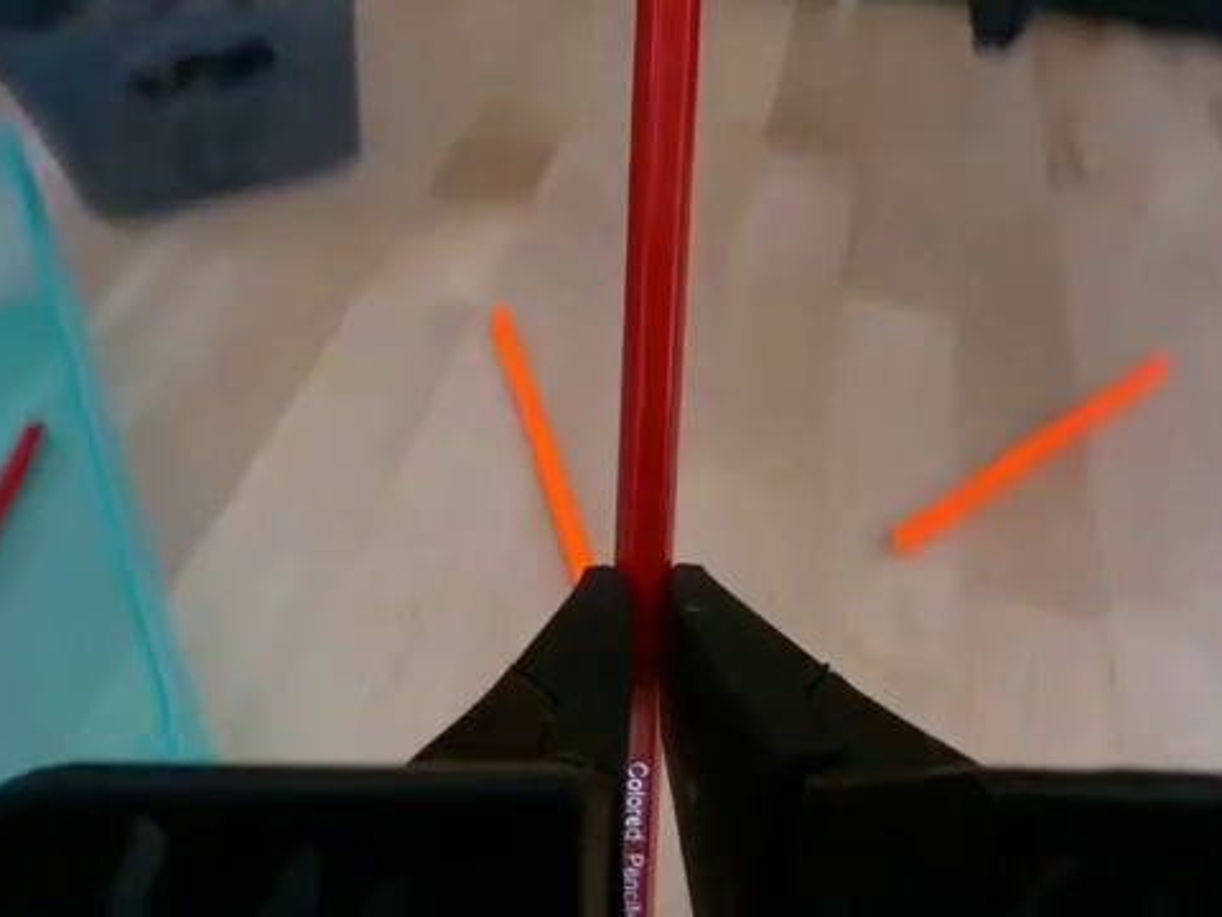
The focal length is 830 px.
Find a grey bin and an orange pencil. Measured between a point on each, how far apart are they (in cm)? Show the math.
Grey bin: pixel (187, 98), depth ≈ 32.2 cm
Orange pencil: pixel (1108, 398), depth ≈ 31.4 cm
Difference in the image plane ≈ 37.7 cm
Depth difference = 32.2 - 31.4 = 0.8 cm
Straight-line distance = sqrt(difference in the image plane^2 + depth difference^2) = sqrt(37.7^2 + 0.8^2) = 37.7 cm
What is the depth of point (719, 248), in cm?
36.2
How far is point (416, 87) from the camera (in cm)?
42.5
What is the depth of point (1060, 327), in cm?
34.2
